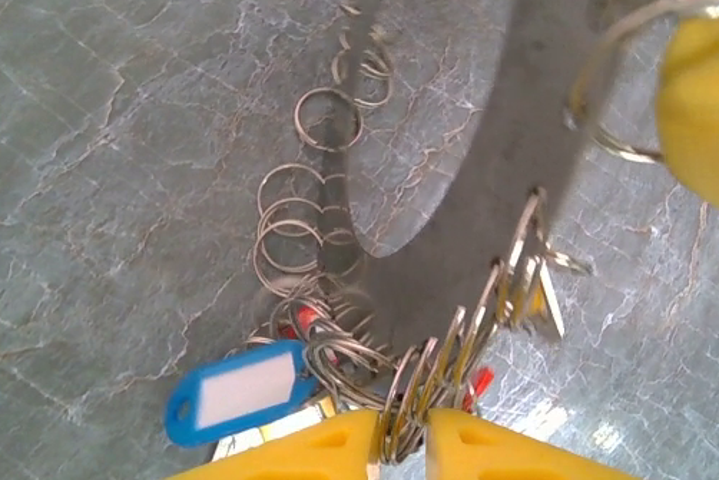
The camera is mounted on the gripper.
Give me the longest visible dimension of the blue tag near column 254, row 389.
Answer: I'd say 3.9 centimeters.
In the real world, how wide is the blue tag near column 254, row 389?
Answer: I'd estimate 1.9 centimeters.
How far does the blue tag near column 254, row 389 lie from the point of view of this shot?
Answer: 15.0 centimeters or so.
